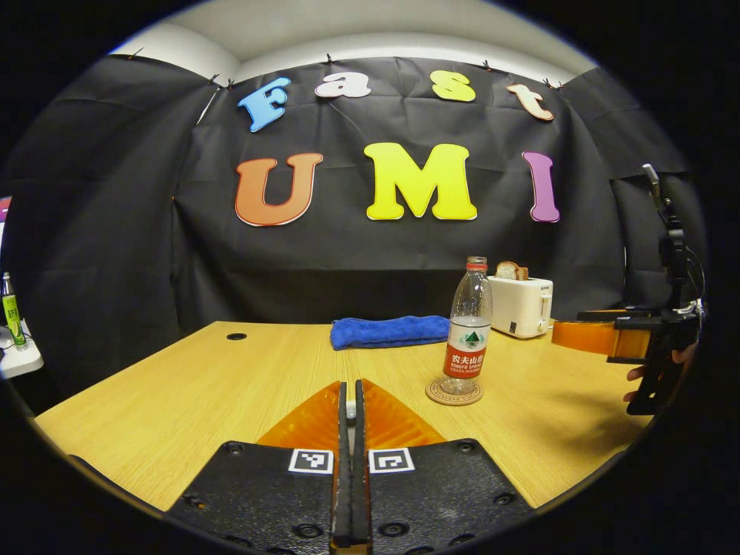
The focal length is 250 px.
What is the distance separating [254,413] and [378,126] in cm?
96.7

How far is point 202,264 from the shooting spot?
28.86 inches

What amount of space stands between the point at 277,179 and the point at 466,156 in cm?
66.6

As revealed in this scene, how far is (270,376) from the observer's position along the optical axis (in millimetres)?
362

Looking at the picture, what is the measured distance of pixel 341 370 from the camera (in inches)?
16.20

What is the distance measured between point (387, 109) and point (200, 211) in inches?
32.50

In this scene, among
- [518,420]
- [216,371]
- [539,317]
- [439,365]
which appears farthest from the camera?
[539,317]

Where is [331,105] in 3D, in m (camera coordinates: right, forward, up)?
(-0.137, 0.737, 0.780)

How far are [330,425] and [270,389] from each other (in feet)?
0.947

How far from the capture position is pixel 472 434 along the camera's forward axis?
0.704 ft

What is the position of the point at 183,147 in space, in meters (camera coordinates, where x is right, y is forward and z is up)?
(-0.772, 0.657, 0.635)

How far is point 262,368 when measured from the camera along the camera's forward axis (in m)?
0.392

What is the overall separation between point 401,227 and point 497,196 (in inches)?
14.33

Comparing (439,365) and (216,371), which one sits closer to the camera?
(216,371)

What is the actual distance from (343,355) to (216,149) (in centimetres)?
99.7

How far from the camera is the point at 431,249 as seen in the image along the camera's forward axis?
28.24 inches

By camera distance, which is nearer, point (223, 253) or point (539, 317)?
point (539, 317)

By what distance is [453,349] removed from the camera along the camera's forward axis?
327 mm

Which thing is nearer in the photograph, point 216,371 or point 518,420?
point 518,420

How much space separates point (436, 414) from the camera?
0.882 ft

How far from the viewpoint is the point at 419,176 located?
0.716 metres

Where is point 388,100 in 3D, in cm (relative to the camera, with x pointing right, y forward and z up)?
(8.9, 71.7, 78.9)

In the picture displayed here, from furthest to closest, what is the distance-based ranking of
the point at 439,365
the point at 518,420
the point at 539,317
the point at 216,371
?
the point at 539,317 → the point at 439,365 → the point at 216,371 → the point at 518,420
